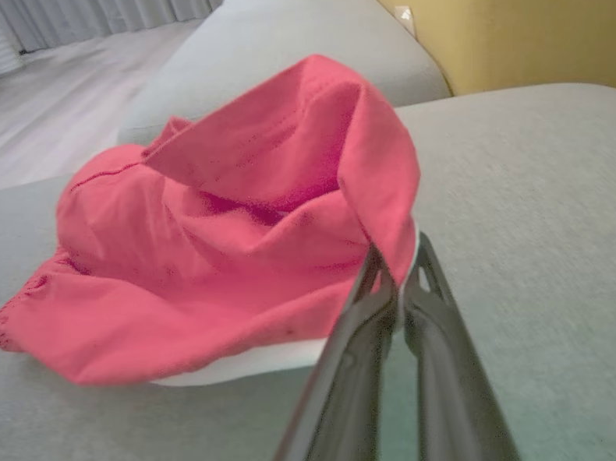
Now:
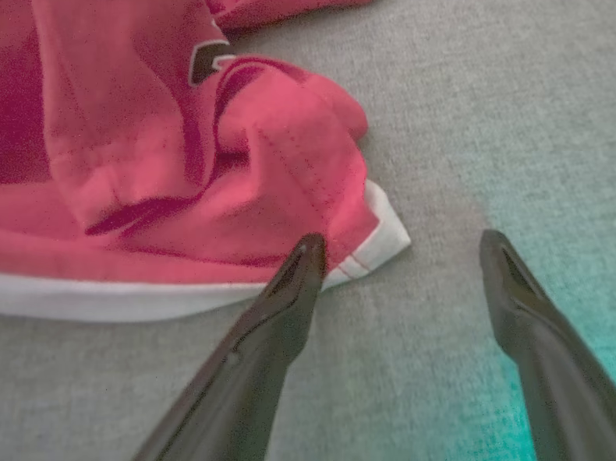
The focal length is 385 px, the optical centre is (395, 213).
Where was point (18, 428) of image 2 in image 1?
out of view
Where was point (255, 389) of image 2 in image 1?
on the gripper
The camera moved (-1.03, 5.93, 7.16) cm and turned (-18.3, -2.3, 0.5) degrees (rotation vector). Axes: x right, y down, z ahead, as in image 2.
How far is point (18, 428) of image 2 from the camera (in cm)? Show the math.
In image 1: out of view, so can't triangulate
Depth ≈ 9.7 cm
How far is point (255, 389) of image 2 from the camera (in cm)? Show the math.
In image 1: it moves with the camera, so can't triangulate
Depth ≈ 6.6 cm
